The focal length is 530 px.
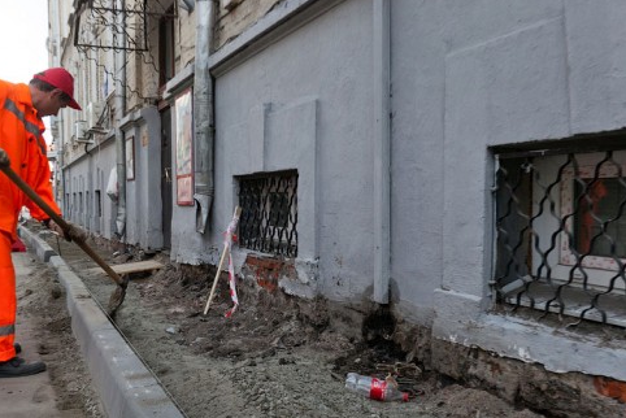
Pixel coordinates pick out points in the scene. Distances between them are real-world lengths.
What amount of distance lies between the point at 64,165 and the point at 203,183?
60.5 feet

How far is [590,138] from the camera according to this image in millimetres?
2290

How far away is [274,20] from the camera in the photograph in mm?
4386

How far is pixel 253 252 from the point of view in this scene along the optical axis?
4.83 metres

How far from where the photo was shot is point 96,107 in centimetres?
1343

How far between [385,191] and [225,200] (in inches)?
104

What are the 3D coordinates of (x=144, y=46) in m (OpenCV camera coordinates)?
(-2.97, -2.87, 9.31)

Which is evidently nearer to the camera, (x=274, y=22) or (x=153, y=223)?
(x=274, y=22)

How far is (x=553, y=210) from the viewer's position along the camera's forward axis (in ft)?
8.74

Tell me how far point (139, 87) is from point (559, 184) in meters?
8.70

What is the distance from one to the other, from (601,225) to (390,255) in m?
1.17

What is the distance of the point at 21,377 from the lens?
3.43 m

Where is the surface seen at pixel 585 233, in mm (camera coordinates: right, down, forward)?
(1285, 117, 2612)

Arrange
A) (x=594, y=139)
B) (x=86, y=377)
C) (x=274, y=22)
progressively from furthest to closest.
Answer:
(x=274, y=22), (x=86, y=377), (x=594, y=139)

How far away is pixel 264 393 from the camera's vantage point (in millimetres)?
2756

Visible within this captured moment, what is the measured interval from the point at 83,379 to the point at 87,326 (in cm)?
49

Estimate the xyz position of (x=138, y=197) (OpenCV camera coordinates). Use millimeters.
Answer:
(-3007, -190, 8991)

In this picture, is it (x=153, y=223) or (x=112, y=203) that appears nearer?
(x=153, y=223)

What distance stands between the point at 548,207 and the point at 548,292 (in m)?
0.42

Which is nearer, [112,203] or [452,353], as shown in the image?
[452,353]

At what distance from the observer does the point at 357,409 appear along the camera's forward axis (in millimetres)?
2588

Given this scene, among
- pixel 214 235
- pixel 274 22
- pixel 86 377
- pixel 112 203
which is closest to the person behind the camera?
pixel 86 377

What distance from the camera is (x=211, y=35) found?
5836 millimetres
